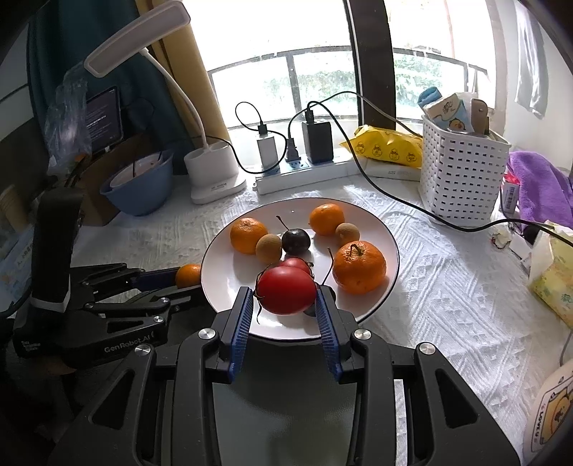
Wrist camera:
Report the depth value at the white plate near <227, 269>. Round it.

roughly 21 cm

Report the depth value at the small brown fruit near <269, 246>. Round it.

roughly 20 cm

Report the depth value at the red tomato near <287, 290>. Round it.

roughly 11 cm

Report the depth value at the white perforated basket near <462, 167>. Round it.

roughly 16 cm

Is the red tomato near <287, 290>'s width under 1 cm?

no

